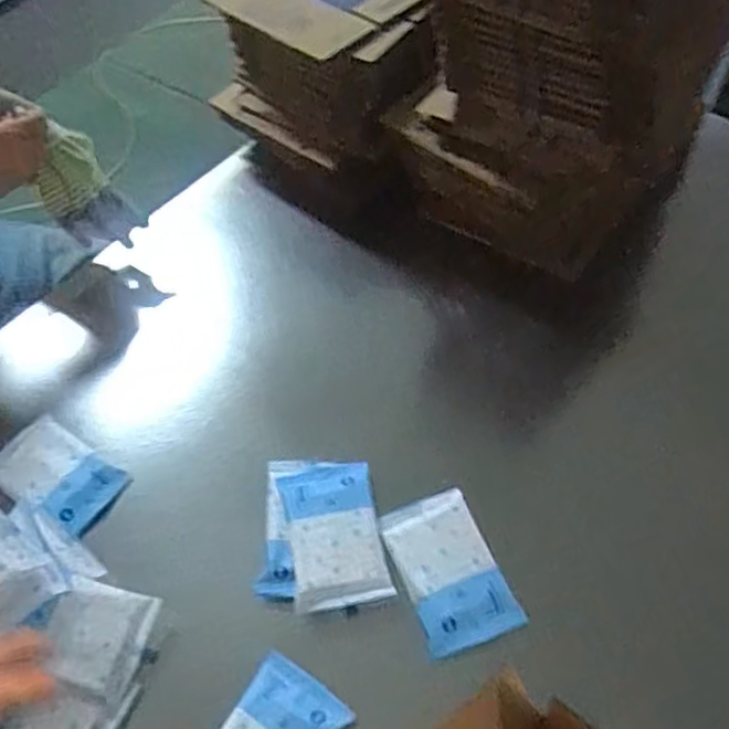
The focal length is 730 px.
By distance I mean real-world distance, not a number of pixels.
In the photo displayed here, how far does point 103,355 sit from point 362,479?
0.349 m

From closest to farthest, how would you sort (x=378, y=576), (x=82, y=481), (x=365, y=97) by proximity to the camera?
(x=378, y=576)
(x=82, y=481)
(x=365, y=97)

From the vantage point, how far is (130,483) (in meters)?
0.719

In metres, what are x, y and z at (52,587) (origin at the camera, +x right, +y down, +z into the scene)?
(-0.262, 0.187, 0.613)

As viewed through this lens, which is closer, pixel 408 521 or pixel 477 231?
pixel 408 521

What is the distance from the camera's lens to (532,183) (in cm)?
76.8

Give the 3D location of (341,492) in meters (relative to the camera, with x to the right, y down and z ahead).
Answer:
(-0.021, 0.118, 0.676)

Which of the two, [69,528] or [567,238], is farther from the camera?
[567,238]

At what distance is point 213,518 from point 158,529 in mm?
54

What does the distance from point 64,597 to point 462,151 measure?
56.8cm

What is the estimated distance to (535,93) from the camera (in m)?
0.678

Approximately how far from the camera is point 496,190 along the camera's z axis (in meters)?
0.789

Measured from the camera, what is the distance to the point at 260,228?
35.77 inches

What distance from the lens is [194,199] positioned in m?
0.952

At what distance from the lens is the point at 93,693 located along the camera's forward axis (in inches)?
23.41

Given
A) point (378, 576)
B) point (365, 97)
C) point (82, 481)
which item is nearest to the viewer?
point (378, 576)

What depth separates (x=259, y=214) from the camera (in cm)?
91.8

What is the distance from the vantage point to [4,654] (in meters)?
0.427

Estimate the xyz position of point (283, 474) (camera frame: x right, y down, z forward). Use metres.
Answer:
(-0.079, 0.107, 0.707)

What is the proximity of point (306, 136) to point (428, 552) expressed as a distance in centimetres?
51.7

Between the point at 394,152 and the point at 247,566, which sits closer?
the point at 247,566

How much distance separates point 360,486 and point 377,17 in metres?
0.512

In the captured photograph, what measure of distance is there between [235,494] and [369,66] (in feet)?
1.551
